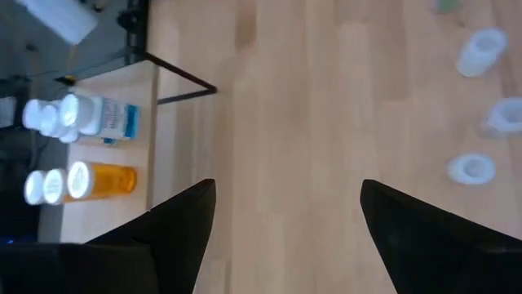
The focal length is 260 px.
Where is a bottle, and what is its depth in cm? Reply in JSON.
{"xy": [96, 180], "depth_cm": 31.1}
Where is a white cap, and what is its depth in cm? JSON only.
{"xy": [55, 182], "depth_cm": 33.3}
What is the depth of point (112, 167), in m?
0.339
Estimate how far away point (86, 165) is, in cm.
30.8
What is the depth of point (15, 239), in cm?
225.6
